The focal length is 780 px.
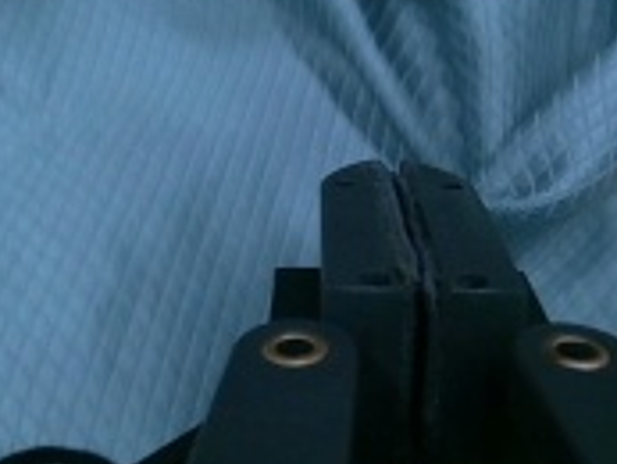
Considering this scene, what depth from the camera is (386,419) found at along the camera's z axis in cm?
7.9

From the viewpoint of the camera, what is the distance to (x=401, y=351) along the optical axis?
0.254 feet

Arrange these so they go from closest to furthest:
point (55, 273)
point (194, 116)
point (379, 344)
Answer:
point (379, 344)
point (55, 273)
point (194, 116)

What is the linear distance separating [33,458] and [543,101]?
0.279ft

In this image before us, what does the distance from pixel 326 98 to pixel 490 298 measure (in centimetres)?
5.8

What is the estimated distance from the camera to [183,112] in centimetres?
12.0

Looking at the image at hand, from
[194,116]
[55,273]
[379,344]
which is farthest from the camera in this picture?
[194,116]

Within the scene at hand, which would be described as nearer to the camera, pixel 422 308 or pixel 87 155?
pixel 422 308

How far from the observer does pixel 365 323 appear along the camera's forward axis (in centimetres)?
7.7

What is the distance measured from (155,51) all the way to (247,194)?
0.114 ft

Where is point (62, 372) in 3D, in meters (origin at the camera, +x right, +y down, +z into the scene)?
(-0.029, 0.017, 0.093)

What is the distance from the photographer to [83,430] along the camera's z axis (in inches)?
3.57

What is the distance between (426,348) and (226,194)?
4.1cm

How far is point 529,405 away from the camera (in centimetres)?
6.6

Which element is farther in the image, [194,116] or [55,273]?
[194,116]

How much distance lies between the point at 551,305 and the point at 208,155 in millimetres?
52

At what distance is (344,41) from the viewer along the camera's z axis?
4.86 inches

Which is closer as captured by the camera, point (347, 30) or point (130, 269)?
point (130, 269)

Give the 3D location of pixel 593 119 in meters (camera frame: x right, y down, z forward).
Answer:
(0.038, -0.015, 0.101)

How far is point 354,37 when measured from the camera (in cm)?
12.2

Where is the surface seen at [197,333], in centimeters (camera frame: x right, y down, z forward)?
(-1.4, 1.3, 9.7)

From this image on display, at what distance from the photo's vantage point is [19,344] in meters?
0.095
